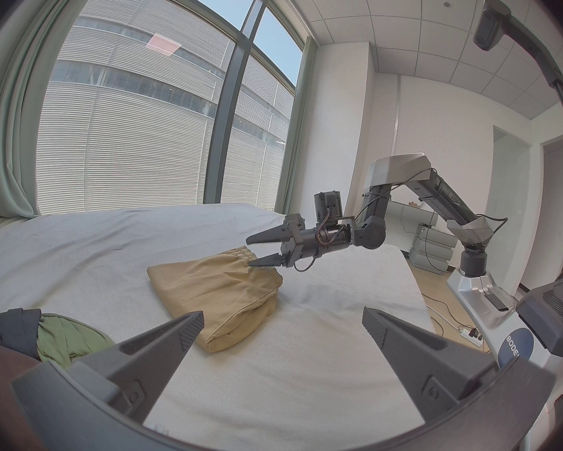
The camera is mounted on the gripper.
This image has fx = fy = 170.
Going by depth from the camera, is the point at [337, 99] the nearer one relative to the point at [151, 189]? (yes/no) No.
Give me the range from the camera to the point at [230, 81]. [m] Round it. 1.2 meters.
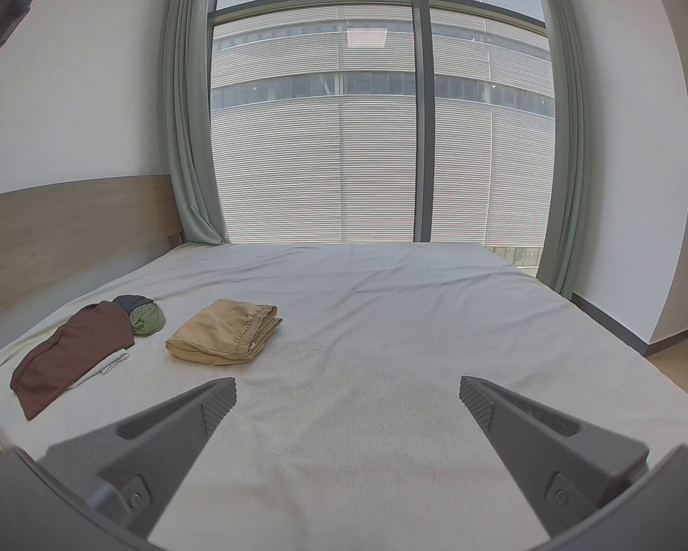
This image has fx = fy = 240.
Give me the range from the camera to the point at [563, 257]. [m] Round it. 1.3 meters.
